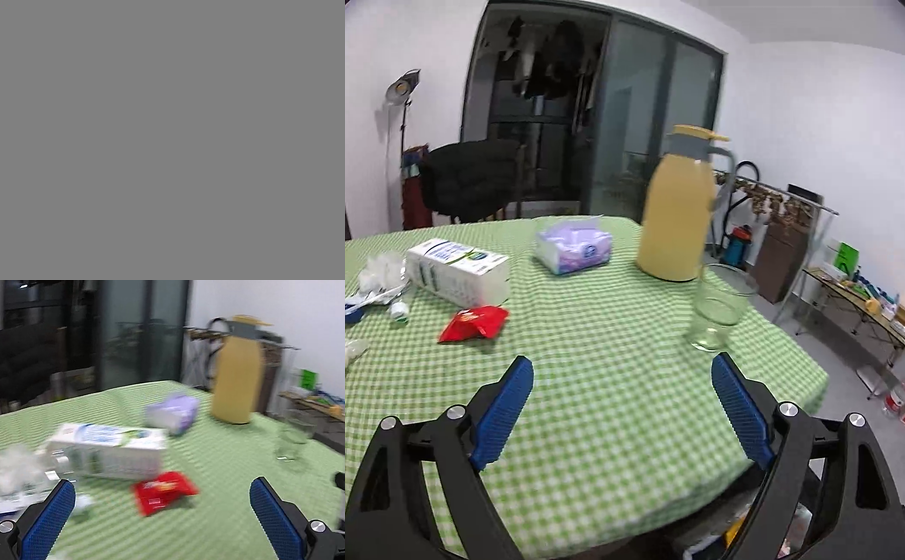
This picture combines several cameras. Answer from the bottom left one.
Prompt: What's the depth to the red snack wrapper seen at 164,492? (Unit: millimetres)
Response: About 331 mm.

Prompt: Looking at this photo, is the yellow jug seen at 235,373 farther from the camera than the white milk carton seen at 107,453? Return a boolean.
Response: True

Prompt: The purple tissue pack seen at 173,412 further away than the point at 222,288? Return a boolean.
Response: False

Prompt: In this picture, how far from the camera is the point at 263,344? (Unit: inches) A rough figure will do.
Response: About 79 in.

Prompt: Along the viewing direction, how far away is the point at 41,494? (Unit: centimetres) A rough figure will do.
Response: About 29 cm.

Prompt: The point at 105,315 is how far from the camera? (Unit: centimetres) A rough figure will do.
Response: About 199 cm.

